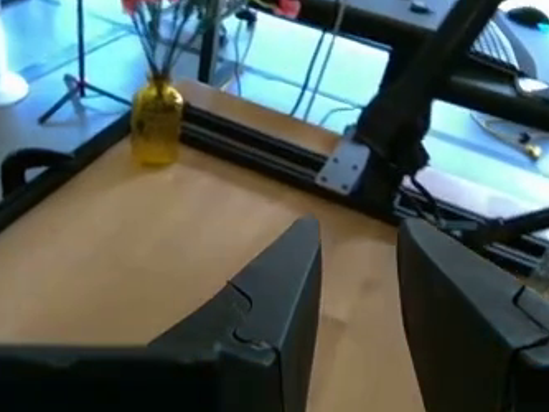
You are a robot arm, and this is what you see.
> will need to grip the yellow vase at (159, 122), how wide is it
About 6.7 centimeters.
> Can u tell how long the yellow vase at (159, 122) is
About 12.6 centimeters.
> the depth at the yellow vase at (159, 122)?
About 70.3 centimeters.
